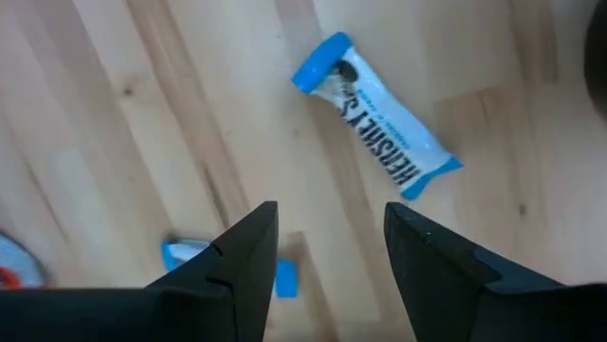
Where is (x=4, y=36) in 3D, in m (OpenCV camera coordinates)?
(-0.184, -0.083, 0.204)

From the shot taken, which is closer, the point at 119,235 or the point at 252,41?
the point at 252,41

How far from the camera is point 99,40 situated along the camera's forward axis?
19.1 cm

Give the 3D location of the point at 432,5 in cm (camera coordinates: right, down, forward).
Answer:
(5.9, -7.6, 15.0)

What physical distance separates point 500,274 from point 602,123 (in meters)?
0.142

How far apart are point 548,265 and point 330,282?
0.123 metres

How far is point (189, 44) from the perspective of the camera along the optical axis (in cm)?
18.1

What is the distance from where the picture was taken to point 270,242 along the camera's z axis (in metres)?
0.092

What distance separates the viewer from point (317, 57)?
15.8cm

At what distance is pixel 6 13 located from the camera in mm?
198

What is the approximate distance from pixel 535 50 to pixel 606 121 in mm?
48

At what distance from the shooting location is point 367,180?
0.606ft

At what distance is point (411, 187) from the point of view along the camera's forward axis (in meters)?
0.169

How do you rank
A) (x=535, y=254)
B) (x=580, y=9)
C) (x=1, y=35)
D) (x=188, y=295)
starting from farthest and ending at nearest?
1. (x=1, y=35)
2. (x=535, y=254)
3. (x=580, y=9)
4. (x=188, y=295)

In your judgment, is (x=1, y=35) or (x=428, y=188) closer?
(x=428, y=188)

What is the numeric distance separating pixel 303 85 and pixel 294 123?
26mm

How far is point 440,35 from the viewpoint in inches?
6.03

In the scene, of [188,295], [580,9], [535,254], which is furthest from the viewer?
[535,254]

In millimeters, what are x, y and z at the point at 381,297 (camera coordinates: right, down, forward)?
(49, 79, 208)

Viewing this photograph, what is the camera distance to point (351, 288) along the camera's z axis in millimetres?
211

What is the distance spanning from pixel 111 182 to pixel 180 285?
0.643 feet

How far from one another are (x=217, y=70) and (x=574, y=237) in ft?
0.688

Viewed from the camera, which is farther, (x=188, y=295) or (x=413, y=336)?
(x=413, y=336)
